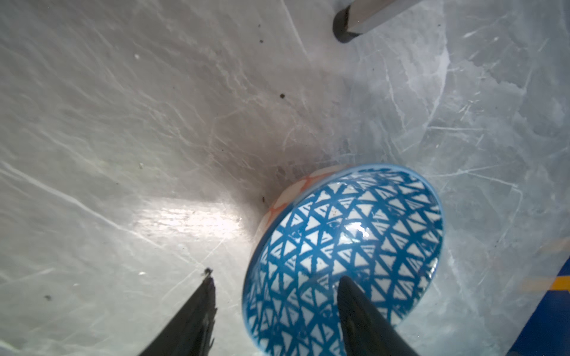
Q: lateral offset of the blue-white diamond bowl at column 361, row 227 from the end effector's fingertips. (in cm) Digits only. Use signs: + is right.
A: +6.1
Q: How much more must the gripper move forward for its fingers to be level with the blue-white diamond bowl, in cm? Digits only.
A: 5.0
